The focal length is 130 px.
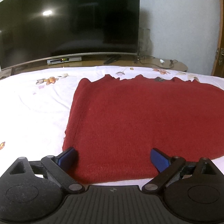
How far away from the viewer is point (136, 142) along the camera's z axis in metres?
0.154

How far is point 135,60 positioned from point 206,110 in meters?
0.809

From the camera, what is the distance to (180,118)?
0.193m

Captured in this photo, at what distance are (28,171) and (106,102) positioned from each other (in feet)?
0.525

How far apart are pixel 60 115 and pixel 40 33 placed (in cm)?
90.4

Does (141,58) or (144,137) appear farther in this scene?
(141,58)

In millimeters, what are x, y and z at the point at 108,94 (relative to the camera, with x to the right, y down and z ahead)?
(-6, -30, 224)

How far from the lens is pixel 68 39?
0.777m

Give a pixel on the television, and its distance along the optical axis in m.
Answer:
(67, 29), 0.730 m

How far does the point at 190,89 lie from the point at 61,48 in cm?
88.0

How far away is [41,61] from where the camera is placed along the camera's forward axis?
865mm

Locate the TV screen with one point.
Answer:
(46, 13)

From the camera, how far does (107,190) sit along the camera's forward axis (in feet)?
0.191

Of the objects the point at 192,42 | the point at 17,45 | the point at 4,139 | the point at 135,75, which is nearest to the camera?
the point at 4,139

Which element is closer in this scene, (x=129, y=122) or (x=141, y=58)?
(x=129, y=122)

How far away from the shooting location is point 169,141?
0.503ft

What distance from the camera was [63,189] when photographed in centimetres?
5.9

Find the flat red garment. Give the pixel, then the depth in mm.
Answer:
[148, 120], 185 mm

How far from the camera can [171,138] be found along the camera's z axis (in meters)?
0.158

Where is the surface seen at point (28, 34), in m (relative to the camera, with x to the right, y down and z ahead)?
(-0.645, -0.614, 0.697)
